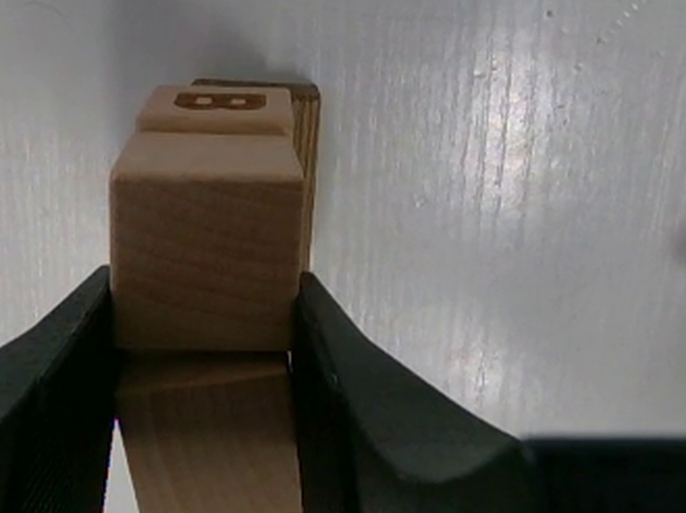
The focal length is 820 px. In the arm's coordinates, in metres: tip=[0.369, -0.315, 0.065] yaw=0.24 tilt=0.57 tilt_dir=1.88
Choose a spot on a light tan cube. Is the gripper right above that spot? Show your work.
Light tan cube: pixel (204, 204)
Spot straight below the gripper: (208, 286)
Error right in the image ~ 0.003 m
Error up in the image ~ 0.023 m
Image right, in the arm's axes = (cos(yaw), sin(yaw)) = (cos(0.24), sin(0.24)) = (0.971, 0.238)
Image up, in the arm's axes = (-sin(yaw), cos(yaw)) = (-0.238, 0.971)
Move = error right * image right + error up * image up = 0.003 * (0.971, 0.238) + 0.023 * (-0.238, 0.971) = (-0.003, 0.023) m
Goal = tip + move = (0.369, -0.315) + (-0.003, 0.023) = (0.366, -0.292) m
Distance to move = sqrt((-0.003)**2 + 0.023**2) = 0.023 m
Lined up (within 0.02 m)? 0.023 >= 0.02, so no
